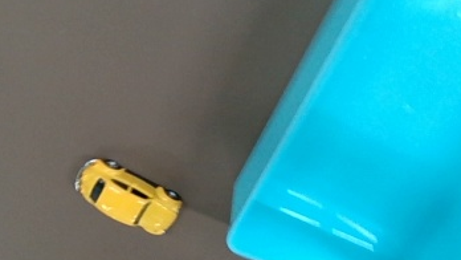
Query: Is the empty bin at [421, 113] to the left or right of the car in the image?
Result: Right.
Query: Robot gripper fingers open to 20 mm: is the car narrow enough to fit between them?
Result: No.
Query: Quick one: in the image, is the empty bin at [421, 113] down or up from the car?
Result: Up.
